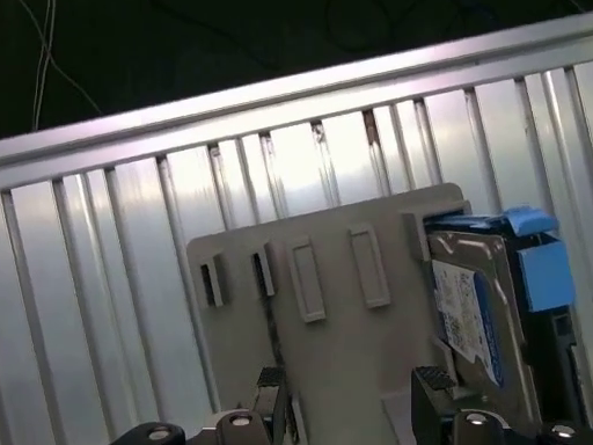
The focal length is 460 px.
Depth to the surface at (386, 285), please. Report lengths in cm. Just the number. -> 32.6
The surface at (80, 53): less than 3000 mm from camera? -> yes
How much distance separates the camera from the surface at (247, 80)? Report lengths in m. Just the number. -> 1.191
